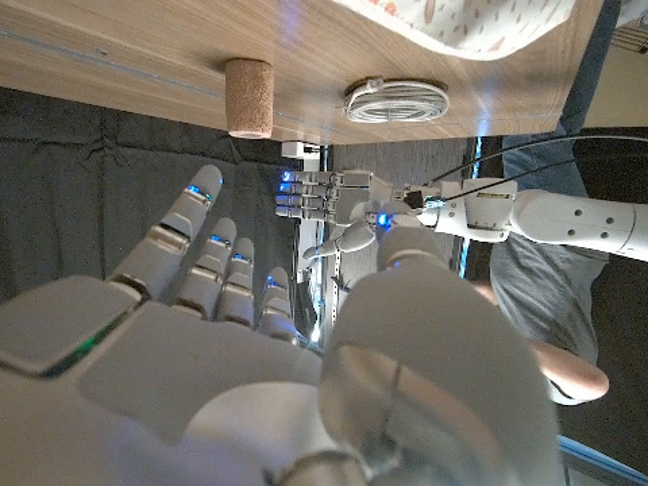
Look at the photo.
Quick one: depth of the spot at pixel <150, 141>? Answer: Looks like 73 cm.
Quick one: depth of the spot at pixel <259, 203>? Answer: Looks like 112 cm.
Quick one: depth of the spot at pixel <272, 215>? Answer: Looks like 119 cm.
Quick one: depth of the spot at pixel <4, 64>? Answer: Looks like 35 cm.
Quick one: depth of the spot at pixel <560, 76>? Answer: Looks like 43 cm.
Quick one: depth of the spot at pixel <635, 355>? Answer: Looks like 156 cm.
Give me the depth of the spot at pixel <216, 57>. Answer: 35 cm from the camera.
